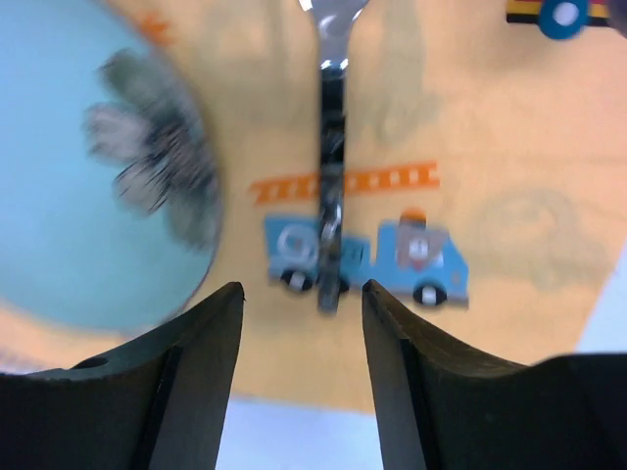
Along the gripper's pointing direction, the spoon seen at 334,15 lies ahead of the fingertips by 98 millimetres.
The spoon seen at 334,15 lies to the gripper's right.
